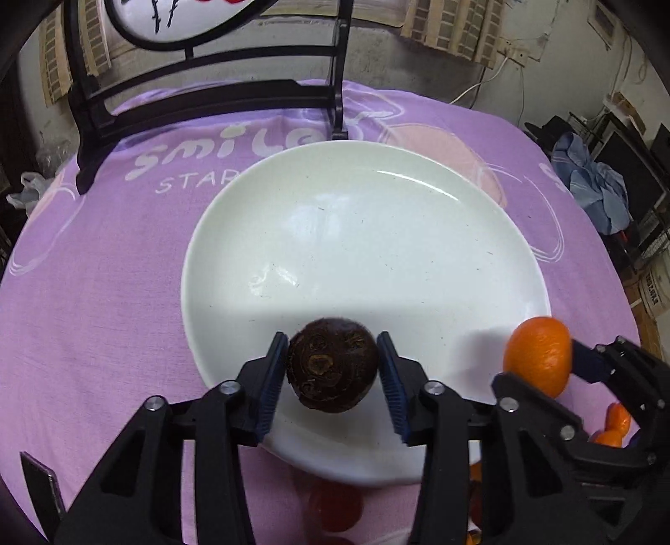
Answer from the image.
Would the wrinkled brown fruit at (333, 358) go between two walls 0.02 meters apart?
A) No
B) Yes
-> A) No
